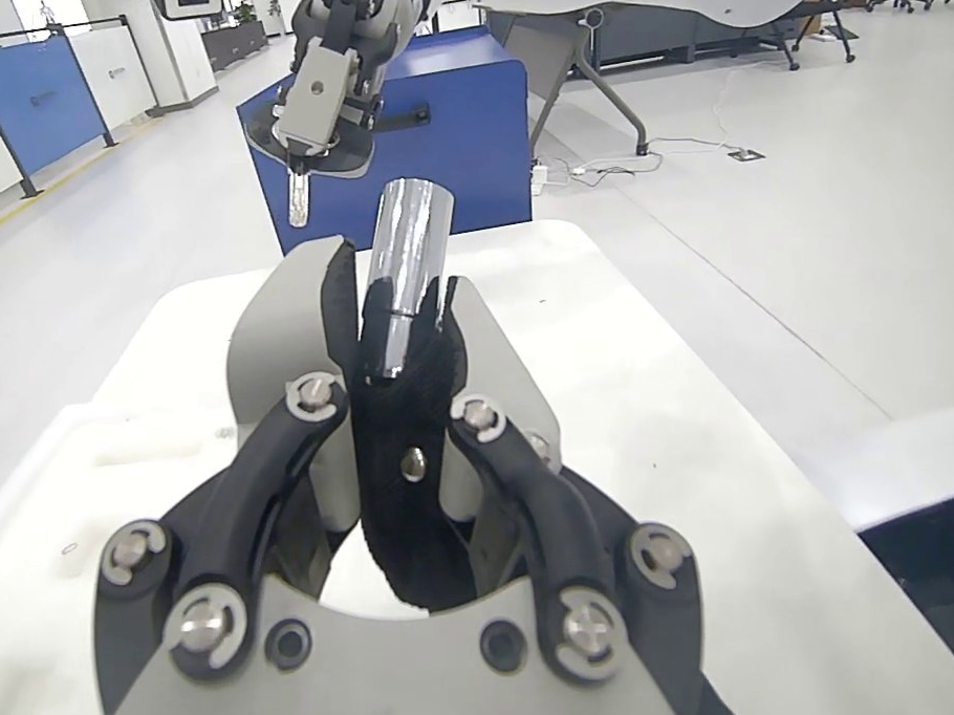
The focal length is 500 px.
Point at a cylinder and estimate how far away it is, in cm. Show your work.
Position in the image: (402, 307)
Opposite edges: (369, 275), (441, 284)
Size in pixels = √((441 - 369)² + (284 - 275)²) = 73 px
True size ≈ 1.8 cm
Depth = focal length × true size / size in pixels = 500 × 1.8 / 73 = 12.3 cm
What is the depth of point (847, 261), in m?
1.533
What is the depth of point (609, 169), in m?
2.458
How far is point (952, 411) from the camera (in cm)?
63.9
